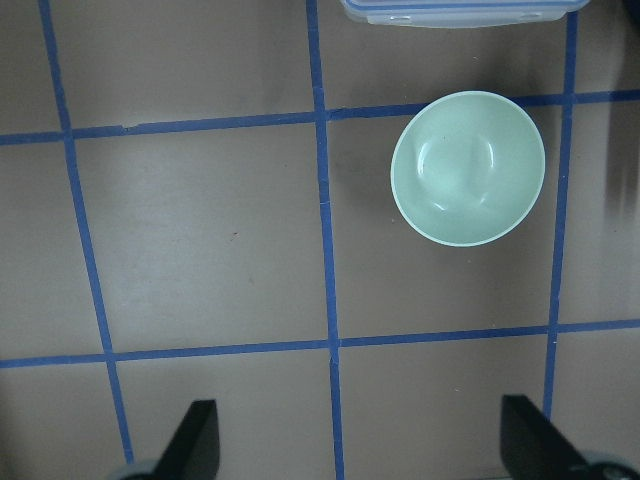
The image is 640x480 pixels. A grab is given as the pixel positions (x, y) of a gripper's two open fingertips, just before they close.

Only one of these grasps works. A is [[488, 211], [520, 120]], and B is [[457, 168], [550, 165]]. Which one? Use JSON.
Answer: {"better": "B", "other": "finger_hits_object"}

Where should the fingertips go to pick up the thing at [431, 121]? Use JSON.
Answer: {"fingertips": [[426, 244], [453, 179]]}

